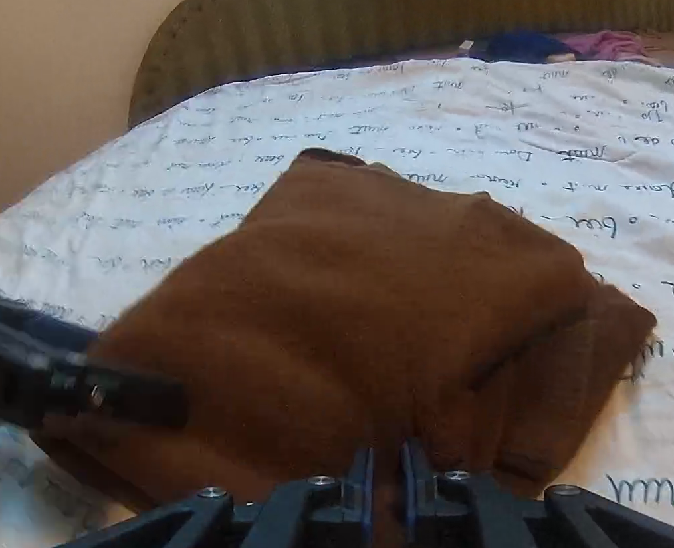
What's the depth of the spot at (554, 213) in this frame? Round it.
30 cm
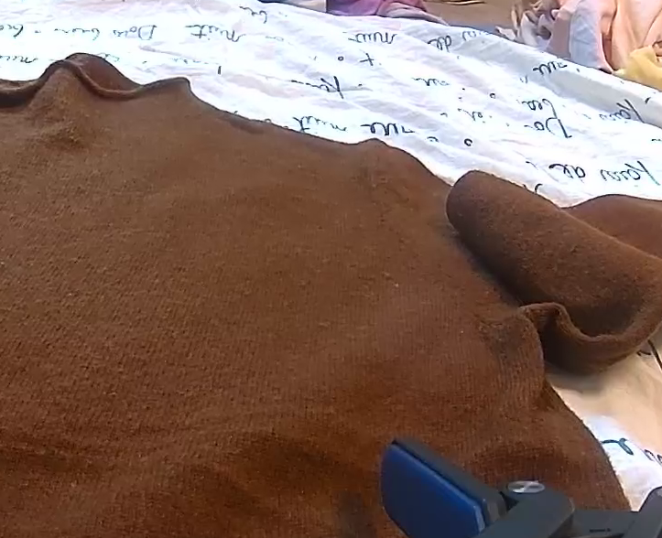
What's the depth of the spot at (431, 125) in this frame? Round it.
42 cm
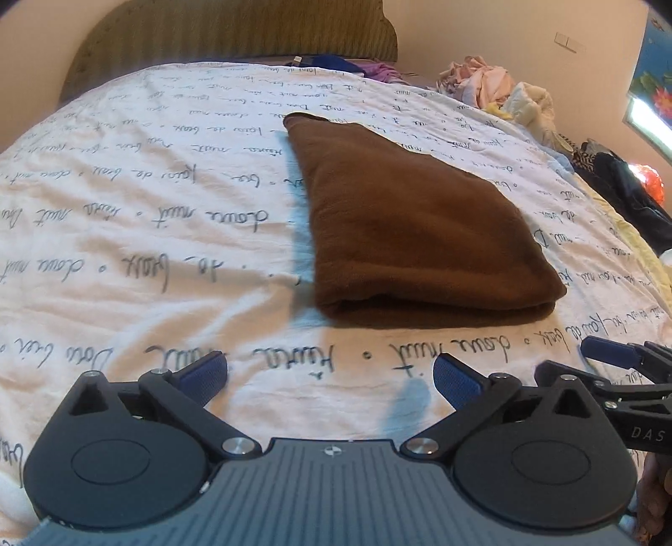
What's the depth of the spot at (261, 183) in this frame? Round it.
26 cm
